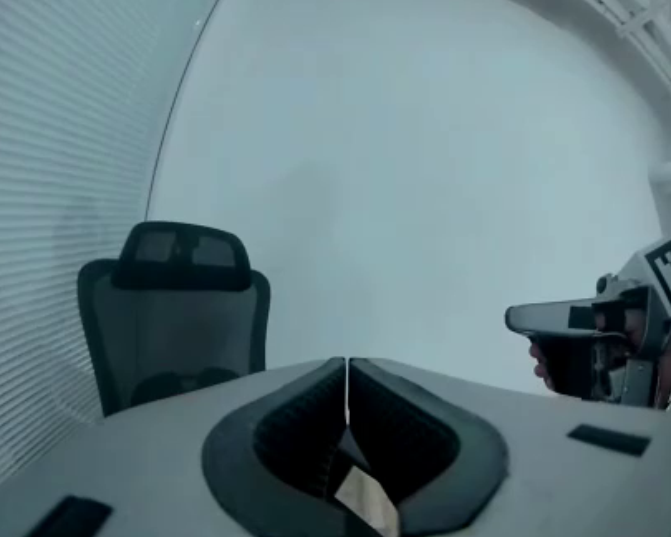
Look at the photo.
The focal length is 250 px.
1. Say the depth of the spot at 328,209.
35 inches or so.
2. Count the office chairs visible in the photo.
There is one office chair.
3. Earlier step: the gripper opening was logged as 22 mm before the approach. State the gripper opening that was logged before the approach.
The logged gripper opening was 22 mm.
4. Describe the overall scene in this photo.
A dark gripper with ridged inner surfaces is in the foreground over a pale surface, with a small light-coloured piece visible between its jaws. Behind it are a mesh-backed office chair on the left, window blinds and a plain pale wall. On the right, a hand holds a grey and black device, and the whole picture has a bluish tint.
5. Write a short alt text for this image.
Fisheye view past a dark gripper toward an office chair, a pale wall and a hand holding a device.
